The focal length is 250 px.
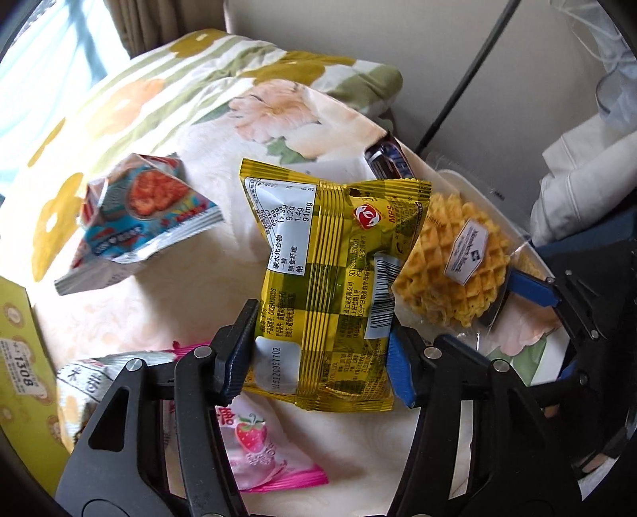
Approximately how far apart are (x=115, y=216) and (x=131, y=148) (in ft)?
1.702

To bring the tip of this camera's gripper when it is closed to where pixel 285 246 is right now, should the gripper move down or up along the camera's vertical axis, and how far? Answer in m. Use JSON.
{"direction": "up", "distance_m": 0.034}

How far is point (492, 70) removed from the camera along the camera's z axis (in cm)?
33.7

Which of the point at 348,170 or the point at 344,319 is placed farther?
the point at 348,170

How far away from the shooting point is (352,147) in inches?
7.76

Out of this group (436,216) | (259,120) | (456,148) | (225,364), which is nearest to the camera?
(225,364)

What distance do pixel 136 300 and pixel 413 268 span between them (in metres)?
0.191

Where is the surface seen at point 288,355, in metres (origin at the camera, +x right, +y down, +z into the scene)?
(-0.010, 0.038, 0.078)

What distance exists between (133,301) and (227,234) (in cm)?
9.2

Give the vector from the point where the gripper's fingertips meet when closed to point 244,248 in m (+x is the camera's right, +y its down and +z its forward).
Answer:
(-0.050, -0.032, 0.031)

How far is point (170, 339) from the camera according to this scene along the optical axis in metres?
0.133

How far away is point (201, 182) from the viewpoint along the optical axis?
180mm

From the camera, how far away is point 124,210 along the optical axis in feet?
0.326

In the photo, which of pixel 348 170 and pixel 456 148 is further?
pixel 456 148

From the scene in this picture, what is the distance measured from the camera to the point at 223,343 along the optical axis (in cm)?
7.2

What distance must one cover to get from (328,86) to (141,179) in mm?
419

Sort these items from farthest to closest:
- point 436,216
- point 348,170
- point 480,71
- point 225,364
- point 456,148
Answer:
point 456,148 → point 480,71 → point 348,170 → point 436,216 → point 225,364

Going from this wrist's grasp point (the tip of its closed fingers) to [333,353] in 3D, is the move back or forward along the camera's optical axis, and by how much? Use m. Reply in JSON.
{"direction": "back", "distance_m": 0.052}

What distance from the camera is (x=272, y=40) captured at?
68.6 cm

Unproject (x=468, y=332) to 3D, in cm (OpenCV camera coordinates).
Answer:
(10.6, 6.3, 14.2)

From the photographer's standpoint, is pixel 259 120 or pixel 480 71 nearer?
pixel 259 120

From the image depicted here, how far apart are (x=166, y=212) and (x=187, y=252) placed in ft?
0.178

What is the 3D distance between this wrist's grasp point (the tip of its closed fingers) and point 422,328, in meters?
0.072

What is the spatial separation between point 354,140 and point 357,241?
15.2 centimetres

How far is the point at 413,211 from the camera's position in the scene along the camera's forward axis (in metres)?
0.082

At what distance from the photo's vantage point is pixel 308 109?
21.4cm

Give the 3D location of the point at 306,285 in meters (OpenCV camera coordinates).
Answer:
(-0.004, 0.013, 0.076)
